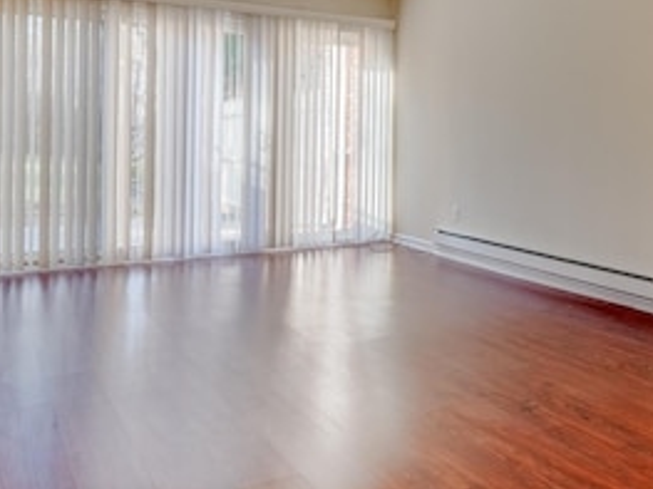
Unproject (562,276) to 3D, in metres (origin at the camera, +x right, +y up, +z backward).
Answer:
(1.74, -0.23, -4.73)

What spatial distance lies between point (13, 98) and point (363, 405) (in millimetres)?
3816

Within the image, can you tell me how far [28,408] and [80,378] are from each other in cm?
34

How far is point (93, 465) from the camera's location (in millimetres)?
2499

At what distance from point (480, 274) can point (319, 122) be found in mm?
2149

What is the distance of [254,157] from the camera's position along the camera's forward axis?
6174 millimetres

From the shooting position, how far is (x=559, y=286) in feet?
15.8

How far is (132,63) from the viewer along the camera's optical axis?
563cm

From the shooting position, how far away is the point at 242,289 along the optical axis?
4974 mm

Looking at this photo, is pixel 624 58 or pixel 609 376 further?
pixel 624 58

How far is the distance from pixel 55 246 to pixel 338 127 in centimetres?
260

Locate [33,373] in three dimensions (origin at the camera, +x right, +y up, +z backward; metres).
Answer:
(-1.29, -0.56, -3.39)

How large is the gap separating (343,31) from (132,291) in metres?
3.12

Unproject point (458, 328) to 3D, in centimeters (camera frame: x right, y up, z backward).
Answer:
(79, -48, -392)

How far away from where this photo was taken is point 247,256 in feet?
20.2

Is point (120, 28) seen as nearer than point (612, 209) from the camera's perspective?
No

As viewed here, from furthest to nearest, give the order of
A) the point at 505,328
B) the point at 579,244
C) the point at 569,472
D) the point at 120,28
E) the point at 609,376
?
the point at 120,28 > the point at 579,244 > the point at 505,328 > the point at 609,376 > the point at 569,472

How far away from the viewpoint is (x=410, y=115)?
6.45 meters

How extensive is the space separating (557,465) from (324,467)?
80cm

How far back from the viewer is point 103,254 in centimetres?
574

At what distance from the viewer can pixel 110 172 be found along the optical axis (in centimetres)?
567

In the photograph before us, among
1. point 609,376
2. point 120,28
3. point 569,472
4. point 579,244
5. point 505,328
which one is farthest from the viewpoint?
point 120,28

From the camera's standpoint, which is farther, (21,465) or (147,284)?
(147,284)
